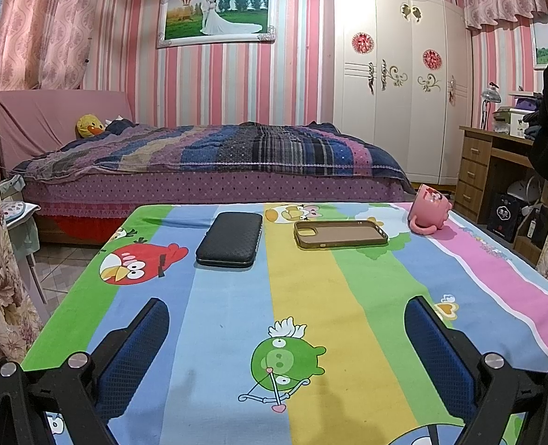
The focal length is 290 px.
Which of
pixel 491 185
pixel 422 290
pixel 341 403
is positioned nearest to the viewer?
pixel 341 403

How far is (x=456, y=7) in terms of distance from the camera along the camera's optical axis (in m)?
1.975

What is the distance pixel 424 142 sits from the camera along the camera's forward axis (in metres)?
2.525

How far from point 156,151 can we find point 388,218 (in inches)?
43.92

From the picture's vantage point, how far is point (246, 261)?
0.377 meters

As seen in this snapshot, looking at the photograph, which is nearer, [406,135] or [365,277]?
[365,277]

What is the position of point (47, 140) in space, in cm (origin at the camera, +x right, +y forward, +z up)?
(-163.9, 153.5, 58.0)

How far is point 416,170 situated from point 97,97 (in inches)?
128.38

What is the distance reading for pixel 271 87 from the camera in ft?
9.530

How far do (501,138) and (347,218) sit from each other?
6.166 ft

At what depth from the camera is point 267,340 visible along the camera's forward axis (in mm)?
257

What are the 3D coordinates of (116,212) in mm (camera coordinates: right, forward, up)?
(-760, 1243, 49)

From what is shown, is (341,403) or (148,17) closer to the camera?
(341,403)

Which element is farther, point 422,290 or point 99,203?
point 99,203

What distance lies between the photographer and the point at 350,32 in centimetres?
216.4

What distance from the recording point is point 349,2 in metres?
2.053

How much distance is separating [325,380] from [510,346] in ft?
0.691

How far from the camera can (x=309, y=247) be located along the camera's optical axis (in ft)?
1.415

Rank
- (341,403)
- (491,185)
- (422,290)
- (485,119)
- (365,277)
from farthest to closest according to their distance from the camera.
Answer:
(485,119), (491,185), (365,277), (422,290), (341,403)

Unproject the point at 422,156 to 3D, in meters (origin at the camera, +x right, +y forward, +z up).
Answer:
(1.484, 2.573, 0.664)

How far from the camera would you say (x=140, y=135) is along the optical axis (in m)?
2.242

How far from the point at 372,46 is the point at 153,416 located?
289.1cm

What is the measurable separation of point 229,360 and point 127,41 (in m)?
3.682
